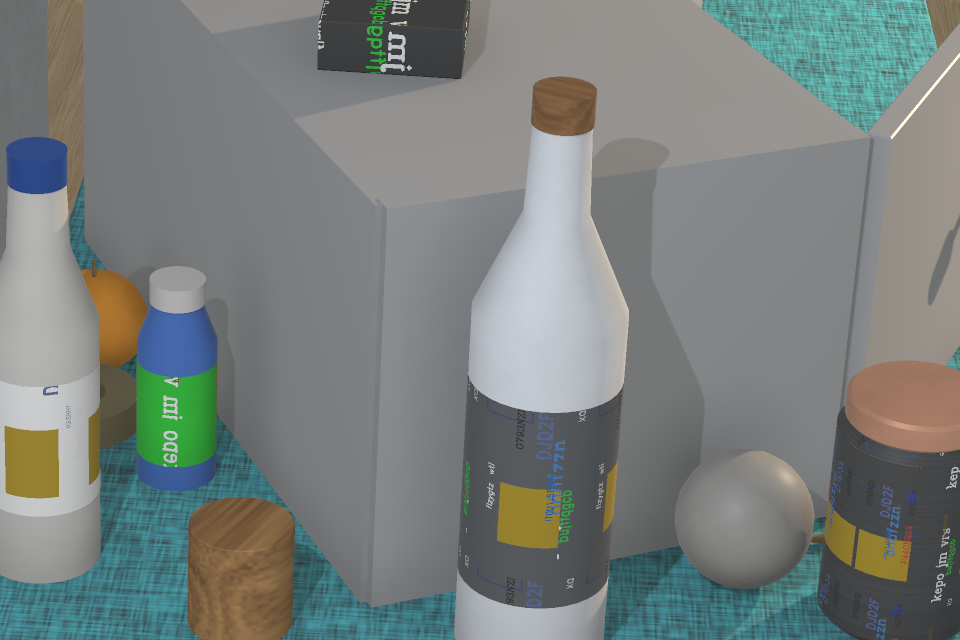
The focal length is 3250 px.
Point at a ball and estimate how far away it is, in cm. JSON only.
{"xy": [744, 518], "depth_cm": 165.4}
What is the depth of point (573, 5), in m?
1.81
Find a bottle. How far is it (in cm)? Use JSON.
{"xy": [46, 379], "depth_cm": 161.5}
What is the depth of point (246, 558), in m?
1.60
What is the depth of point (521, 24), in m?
1.78
